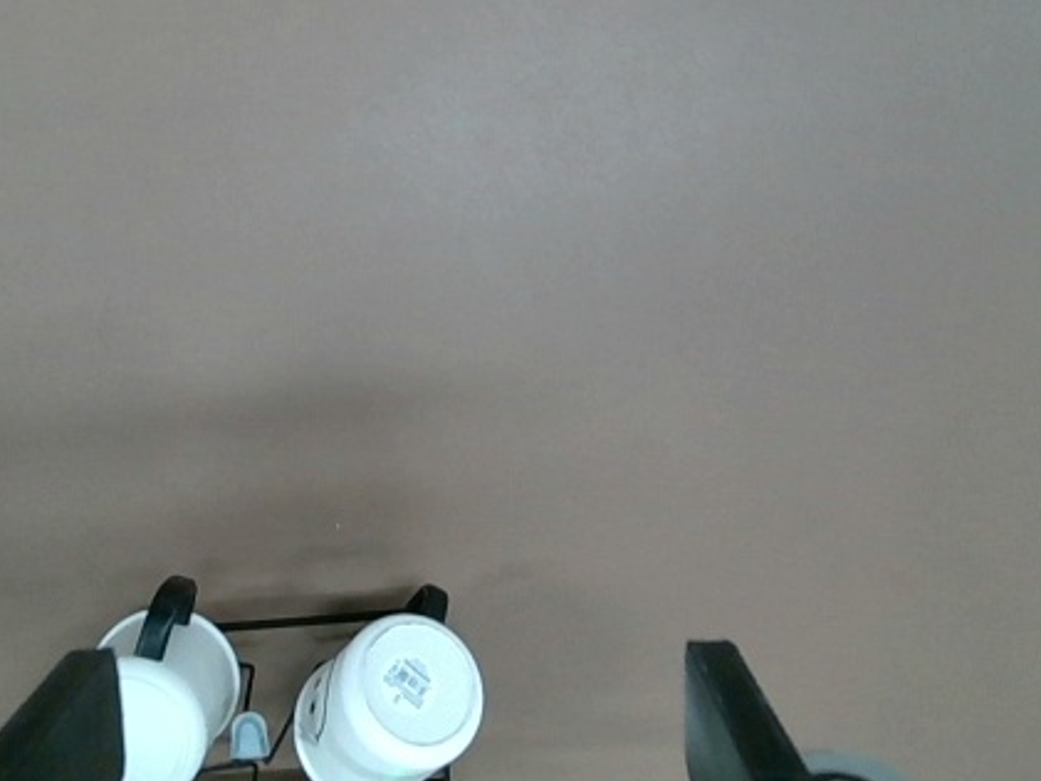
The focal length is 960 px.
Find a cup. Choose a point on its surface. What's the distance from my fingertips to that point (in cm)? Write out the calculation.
Where the fingertips would meet: pixel (405, 661), depth ≈ 16.4 cm
Cup: pixel (389, 715), depth ≈ 52.8 cm
Ahead = object depth − fingertip depth = 52.8 − 16.4 = 36.4 cm
Right of the fingertips ≈ -3.3 cm
Down from the fingertips ≈ 16.3 cm
Distance = √(ahead² + right² + down²) = √(36.4² + (-3.3)² + 16.3²) = 40.0 cm
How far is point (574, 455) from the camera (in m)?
0.68
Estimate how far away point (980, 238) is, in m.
0.68
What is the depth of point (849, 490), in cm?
69.4
